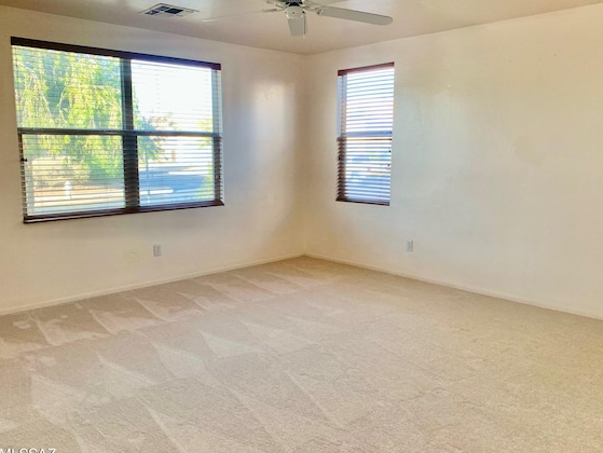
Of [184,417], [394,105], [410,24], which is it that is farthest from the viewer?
[394,105]

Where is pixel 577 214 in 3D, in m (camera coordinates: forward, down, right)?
(4.06, -0.11, 2.34)

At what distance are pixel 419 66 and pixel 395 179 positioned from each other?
121 cm

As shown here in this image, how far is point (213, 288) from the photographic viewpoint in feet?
15.8

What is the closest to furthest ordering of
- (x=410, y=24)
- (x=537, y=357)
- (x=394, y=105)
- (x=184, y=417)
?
(x=184, y=417), (x=537, y=357), (x=410, y=24), (x=394, y=105)

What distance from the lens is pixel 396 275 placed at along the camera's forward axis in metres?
5.33

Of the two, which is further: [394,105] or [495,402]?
[394,105]

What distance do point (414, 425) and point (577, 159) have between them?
111 inches

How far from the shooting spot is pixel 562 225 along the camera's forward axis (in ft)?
13.6

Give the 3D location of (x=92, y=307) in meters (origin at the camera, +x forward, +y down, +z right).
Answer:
(4.20, 0.72, -1.85)

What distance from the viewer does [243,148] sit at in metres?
5.52

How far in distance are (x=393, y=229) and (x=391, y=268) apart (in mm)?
448

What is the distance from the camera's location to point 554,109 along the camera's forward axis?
13.4 feet

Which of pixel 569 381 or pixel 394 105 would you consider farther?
pixel 394 105

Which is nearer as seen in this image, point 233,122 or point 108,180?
point 108,180

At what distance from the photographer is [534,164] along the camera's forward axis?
426 centimetres

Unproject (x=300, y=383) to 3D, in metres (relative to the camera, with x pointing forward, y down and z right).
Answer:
(2.89, 0.95, -0.01)

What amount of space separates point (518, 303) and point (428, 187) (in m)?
1.43

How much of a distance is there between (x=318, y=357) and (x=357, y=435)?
0.89 meters

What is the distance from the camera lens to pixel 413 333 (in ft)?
12.0

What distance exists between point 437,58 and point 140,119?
303 cm

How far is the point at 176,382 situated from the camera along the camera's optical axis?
2907 mm

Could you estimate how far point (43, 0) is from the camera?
11.9 ft
